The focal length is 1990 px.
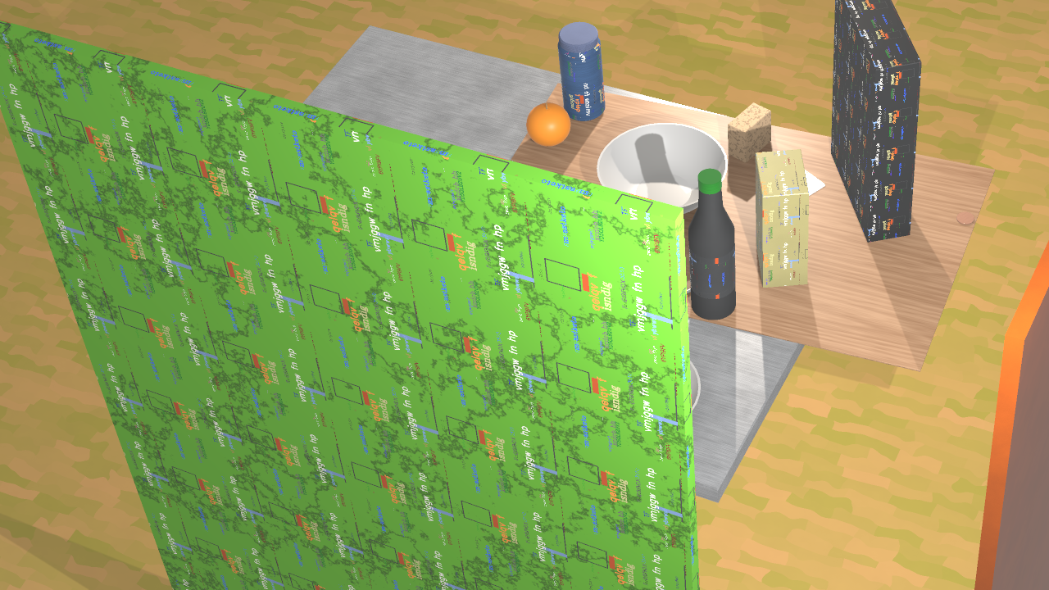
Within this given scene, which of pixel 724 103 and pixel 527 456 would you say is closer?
pixel 527 456

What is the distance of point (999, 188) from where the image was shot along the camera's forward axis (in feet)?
12.686

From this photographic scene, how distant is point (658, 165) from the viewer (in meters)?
2.866

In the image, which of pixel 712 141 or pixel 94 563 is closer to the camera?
pixel 712 141

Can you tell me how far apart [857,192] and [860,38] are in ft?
0.834

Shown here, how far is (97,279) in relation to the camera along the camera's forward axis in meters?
2.593

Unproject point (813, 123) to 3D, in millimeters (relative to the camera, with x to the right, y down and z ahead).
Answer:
(588, -350, 4050)

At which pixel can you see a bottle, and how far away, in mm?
[711, 251], 2563 mm

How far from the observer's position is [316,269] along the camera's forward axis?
2.346m

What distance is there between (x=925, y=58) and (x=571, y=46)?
1.520m

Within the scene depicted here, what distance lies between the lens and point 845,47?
2.658 meters

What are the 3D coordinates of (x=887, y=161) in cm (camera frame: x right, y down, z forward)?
(48.0, -17.6, 262.8)

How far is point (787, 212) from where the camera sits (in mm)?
2588

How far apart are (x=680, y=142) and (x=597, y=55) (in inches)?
6.95

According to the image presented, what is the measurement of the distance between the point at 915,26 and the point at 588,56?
1.573 m

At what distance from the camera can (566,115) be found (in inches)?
114.30

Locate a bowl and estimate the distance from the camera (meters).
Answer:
(660, 162), 2.867 meters

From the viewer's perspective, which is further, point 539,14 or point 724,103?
point 539,14

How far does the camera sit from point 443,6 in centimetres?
443.8
